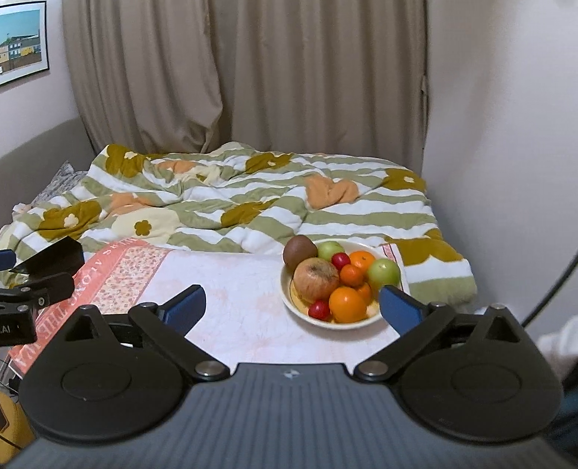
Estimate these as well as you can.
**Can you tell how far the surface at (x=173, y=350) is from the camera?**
About 2.6 inches from the camera.

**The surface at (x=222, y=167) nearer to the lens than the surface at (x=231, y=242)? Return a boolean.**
False

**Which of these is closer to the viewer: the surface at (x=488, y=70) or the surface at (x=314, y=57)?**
The closer one is the surface at (x=488, y=70).

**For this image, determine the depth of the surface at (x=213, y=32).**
Around 45.3 inches.

